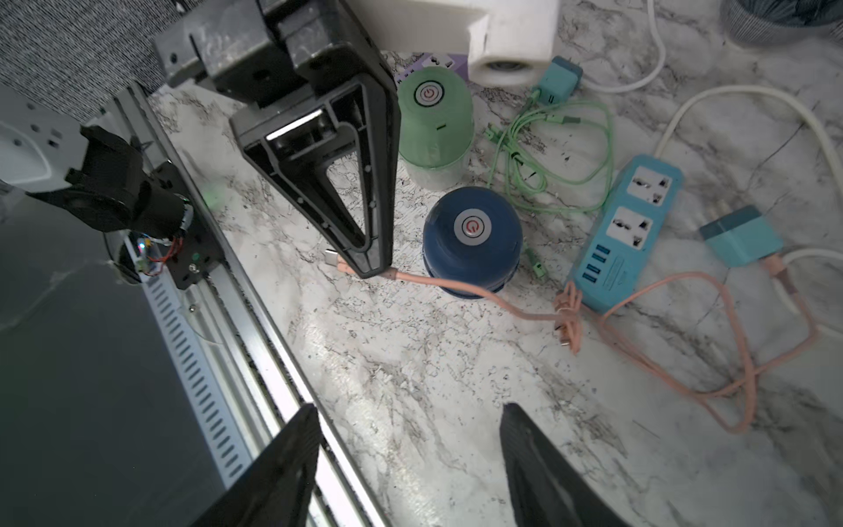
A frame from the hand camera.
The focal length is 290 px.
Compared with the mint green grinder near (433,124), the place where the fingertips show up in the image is lower.
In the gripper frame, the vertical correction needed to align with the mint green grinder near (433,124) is 67 millimetres up.
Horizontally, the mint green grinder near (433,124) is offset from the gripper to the right.
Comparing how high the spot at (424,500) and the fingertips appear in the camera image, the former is lower.
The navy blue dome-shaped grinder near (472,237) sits 163 millimetres from the gripper's fingertips.
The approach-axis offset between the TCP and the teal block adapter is 199 millimetres.
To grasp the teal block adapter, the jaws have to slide right.
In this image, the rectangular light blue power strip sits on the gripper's right.
